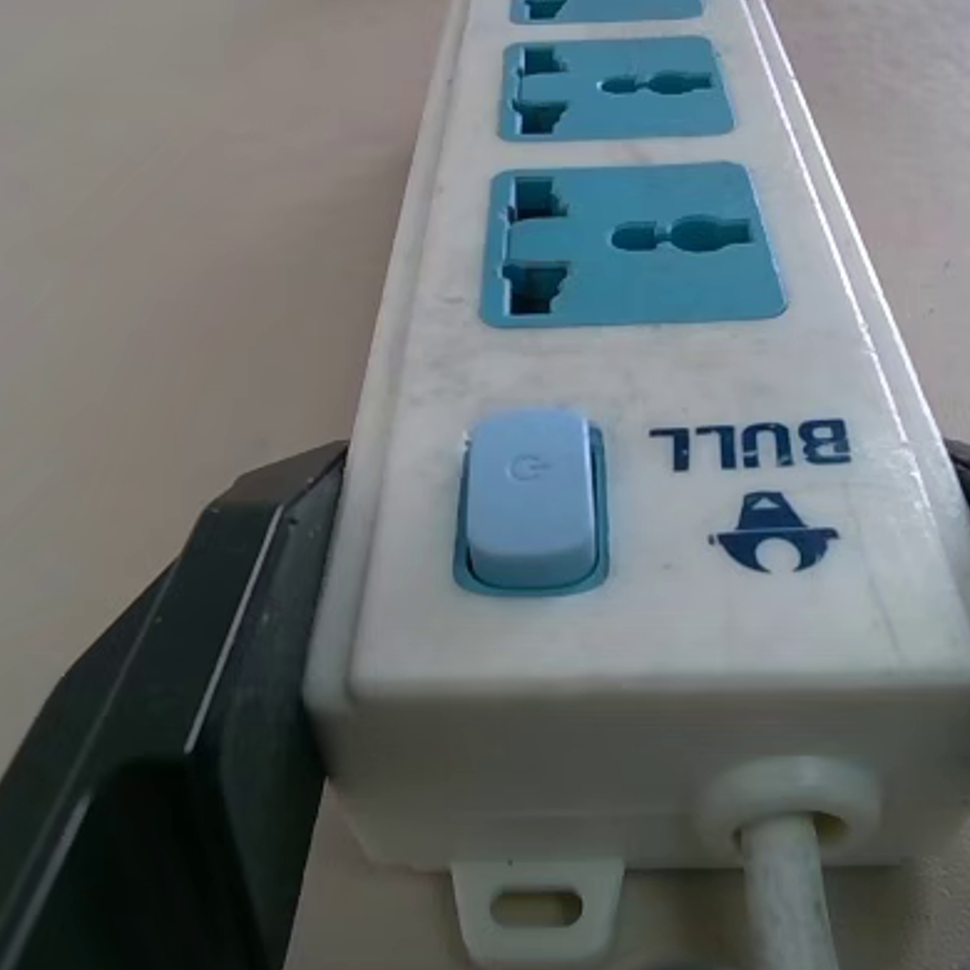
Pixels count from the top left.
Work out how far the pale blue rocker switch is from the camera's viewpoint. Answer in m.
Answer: 0.083
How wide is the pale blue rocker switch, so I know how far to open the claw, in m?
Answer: 0.012
